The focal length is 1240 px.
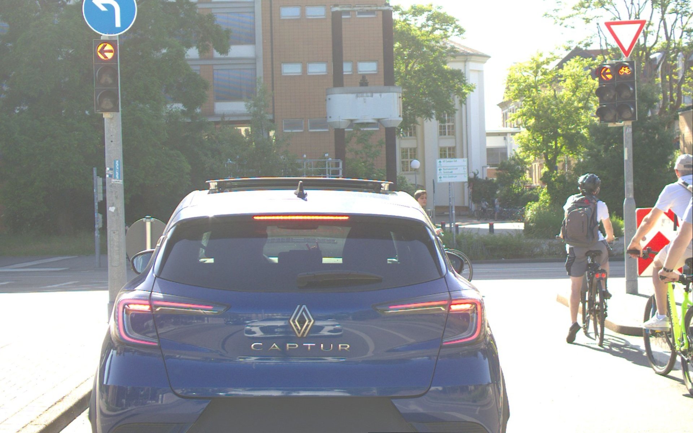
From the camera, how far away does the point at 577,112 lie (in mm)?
75900

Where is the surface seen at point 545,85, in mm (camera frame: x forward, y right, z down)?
(78174, 12708, -7965)

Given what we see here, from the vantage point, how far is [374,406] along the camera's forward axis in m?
4.85

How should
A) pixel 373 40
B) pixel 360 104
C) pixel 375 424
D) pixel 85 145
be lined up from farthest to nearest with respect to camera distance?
pixel 373 40 → pixel 360 104 → pixel 85 145 → pixel 375 424

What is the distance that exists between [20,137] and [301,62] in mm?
31899

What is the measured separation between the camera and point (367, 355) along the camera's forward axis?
492 cm

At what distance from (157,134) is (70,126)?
12.2 feet

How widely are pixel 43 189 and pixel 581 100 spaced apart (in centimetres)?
3665

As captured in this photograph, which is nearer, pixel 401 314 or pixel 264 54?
pixel 401 314

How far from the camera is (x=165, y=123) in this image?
52.8m

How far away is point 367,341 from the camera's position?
490 centimetres

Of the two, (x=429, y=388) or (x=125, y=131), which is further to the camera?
(x=125, y=131)

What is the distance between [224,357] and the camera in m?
4.86

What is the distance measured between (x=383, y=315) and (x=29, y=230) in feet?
202

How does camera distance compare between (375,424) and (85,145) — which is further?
(85,145)

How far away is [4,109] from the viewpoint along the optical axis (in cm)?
5046

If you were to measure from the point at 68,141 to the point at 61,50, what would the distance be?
12.1 ft

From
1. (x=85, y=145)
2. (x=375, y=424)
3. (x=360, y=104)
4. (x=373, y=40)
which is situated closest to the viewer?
(x=375, y=424)

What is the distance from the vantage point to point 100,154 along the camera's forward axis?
175 ft

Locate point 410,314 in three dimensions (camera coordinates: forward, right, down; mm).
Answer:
(4892, 264, 404)

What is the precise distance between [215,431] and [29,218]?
201ft

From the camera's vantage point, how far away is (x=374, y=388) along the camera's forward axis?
4.87 m

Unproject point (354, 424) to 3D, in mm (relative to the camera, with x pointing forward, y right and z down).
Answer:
(4792, 39, 819)
